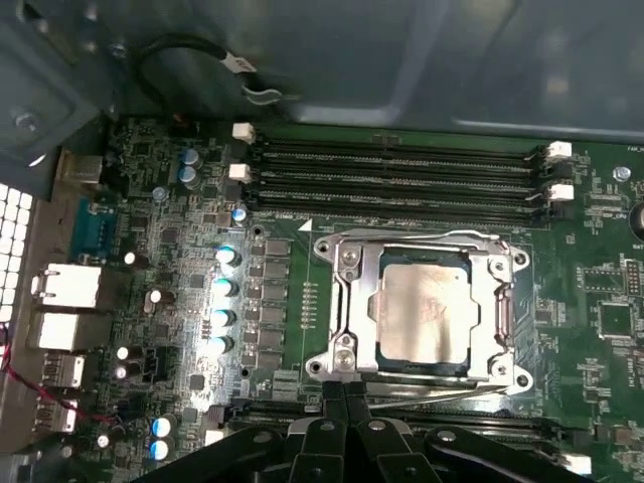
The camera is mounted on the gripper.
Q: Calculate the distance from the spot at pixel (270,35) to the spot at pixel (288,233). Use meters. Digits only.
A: 0.085
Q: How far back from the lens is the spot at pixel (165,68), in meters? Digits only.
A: 0.164
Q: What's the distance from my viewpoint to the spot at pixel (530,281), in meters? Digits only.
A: 0.188
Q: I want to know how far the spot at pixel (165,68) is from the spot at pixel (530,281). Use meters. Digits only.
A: 0.188
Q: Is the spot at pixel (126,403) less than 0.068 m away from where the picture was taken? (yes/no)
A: no
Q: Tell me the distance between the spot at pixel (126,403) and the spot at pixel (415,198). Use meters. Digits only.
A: 0.158
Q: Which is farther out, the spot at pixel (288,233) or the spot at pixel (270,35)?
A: spot at pixel (288,233)
